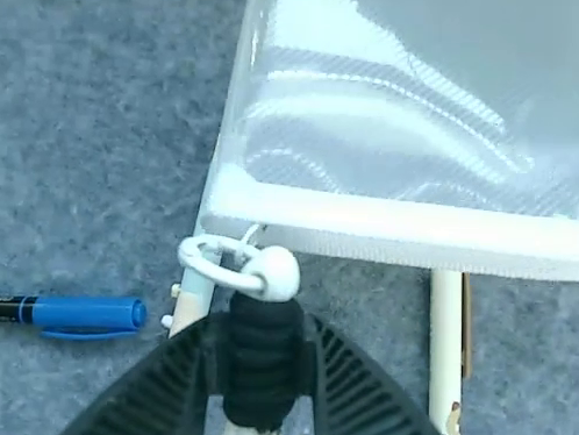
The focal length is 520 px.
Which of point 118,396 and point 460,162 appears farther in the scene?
point 460,162

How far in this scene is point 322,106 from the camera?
201 millimetres

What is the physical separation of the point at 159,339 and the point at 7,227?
0.255ft

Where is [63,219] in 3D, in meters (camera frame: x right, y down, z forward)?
(-0.090, 0.001, 0.210)

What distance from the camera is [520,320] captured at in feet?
0.613

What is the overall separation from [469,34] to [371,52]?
0.121 ft

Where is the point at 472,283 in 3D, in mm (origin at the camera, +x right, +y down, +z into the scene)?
(66, 24, 190)

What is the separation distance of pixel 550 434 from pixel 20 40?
0.254 metres

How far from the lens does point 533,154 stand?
0.631 feet

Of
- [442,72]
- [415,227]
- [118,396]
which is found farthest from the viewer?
[442,72]

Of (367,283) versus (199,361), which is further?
(367,283)

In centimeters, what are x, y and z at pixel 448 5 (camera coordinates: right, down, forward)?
(6.0, -8.1, 20.2)

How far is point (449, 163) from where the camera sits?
7.69 inches

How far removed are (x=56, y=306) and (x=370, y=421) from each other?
147 millimetres

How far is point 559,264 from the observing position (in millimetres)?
168

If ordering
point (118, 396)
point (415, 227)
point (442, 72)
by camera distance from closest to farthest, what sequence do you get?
1. point (118, 396)
2. point (415, 227)
3. point (442, 72)

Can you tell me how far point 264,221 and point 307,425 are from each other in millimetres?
84

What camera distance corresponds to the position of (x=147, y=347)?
202 millimetres

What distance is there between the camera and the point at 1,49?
22.1 cm

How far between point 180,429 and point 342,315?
111mm

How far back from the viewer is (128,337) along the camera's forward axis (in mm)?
203

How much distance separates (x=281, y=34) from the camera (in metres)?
0.207

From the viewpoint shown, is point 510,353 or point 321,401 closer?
point 321,401
